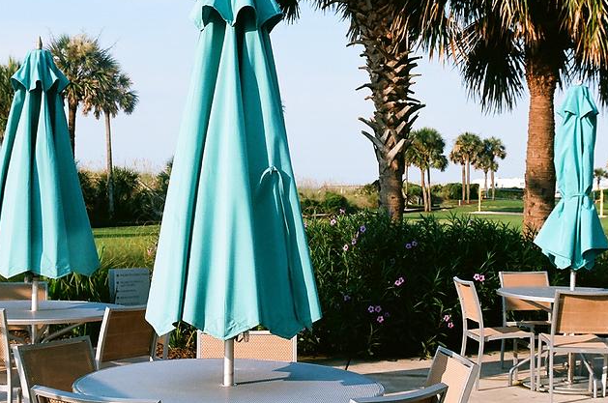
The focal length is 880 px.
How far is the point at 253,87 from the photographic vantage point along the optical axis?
11.5ft

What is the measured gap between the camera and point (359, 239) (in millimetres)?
9326

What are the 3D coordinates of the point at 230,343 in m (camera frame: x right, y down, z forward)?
(-0.29, 0.56, 3.45)

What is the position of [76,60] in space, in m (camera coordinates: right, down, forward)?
(-9.90, -6.16, 37.70)

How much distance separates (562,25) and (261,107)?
9.81 m

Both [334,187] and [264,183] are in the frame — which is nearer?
[264,183]

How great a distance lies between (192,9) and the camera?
11.5 feet

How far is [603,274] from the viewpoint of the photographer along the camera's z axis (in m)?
11.3

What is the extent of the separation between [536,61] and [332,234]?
5409 millimetres

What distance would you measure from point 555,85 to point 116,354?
32.1ft

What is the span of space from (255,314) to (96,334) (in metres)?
5.99

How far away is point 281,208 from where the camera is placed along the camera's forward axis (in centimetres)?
341

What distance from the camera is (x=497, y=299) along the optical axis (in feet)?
31.7

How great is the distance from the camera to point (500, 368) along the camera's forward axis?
8673 mm

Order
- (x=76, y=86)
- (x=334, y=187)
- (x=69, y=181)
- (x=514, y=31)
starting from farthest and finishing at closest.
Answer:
(x=76, y=86)
(x=334, y=187)
(x=514, y=31)
(x=69, y=181)

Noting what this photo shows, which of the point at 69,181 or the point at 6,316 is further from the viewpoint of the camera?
the point at 69,181

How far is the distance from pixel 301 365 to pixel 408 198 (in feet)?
197

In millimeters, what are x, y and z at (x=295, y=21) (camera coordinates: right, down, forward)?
(-133, -2711, 13198)

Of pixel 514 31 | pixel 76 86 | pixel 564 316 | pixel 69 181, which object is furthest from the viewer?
pixel 76 86

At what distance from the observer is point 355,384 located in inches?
143

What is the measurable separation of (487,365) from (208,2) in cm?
639

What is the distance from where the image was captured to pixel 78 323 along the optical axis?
5.77 m

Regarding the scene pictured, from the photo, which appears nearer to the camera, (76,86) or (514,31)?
(514,31)
